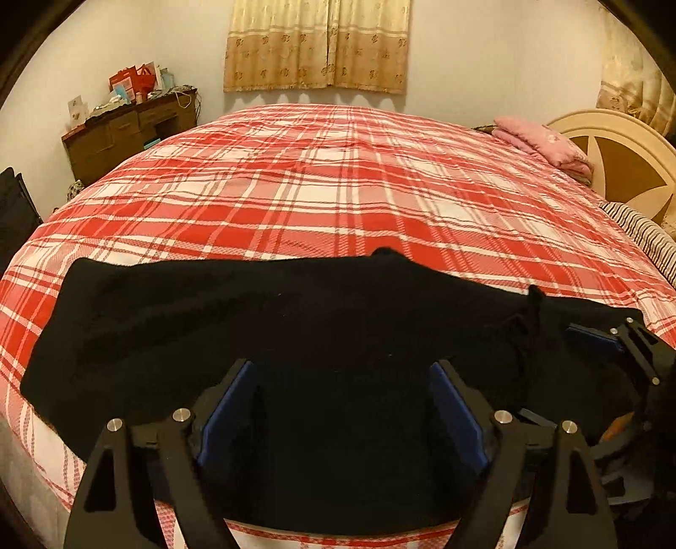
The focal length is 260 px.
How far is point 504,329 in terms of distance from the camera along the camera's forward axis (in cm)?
14.3

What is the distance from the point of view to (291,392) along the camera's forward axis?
0.110m

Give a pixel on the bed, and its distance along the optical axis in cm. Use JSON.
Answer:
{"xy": [338, 186], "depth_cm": 29.2}

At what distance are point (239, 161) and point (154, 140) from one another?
6.307ft

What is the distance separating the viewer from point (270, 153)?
0.385m

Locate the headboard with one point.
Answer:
(625,160)

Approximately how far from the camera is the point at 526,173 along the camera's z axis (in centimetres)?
55.1

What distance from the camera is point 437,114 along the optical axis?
173.6cm

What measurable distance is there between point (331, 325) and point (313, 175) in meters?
0.245

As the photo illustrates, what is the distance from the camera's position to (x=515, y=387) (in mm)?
119

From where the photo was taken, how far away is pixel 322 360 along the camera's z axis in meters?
0.122

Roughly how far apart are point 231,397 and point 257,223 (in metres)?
0.178

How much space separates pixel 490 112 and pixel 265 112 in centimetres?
200.3

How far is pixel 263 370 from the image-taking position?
0.115m

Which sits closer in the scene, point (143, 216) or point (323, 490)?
point (323, 490)

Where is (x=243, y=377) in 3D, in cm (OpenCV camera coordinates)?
(-3.9, 3.4, 9.5)

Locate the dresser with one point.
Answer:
(126, 131)

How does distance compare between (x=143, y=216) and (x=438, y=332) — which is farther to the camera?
(x=143, y=216)

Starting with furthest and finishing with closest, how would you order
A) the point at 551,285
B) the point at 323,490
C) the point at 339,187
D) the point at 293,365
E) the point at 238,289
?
1. the point at 339,187
2. the point at 551,285
3. the point at 238,289
4. the point at 293,365
5. the point at 323,490

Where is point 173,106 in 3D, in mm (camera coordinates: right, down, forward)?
(-1339, -1477, 1348)
